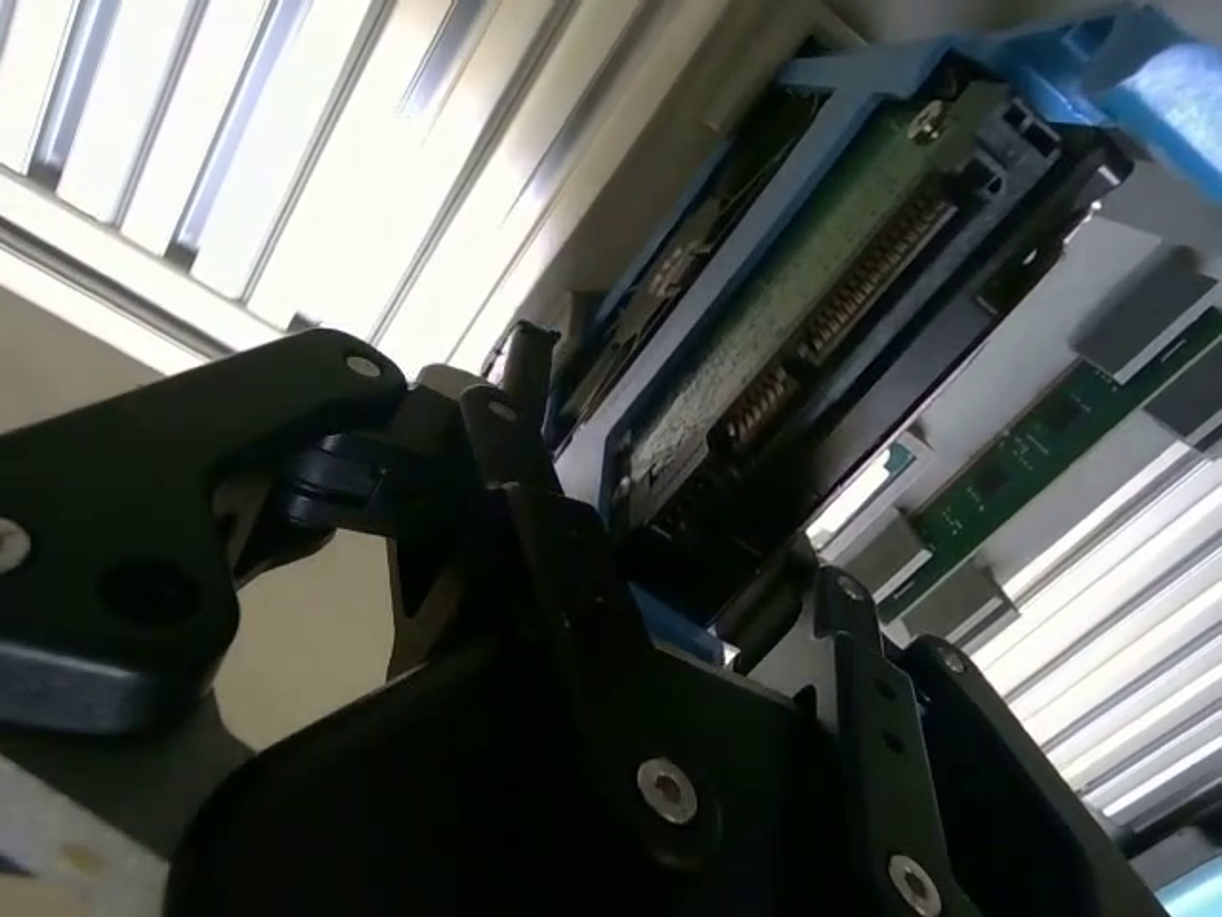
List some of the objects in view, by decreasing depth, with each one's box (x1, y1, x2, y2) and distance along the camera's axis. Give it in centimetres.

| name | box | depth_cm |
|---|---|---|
| green circuit board | [878, 309, 1222, 623] | 22.9 |
| ribbed aluminum panel | [0, 0, 748, 373] | 22.0 |
| green circuit board | [630, 82, 1006, 480] | 9.6 |

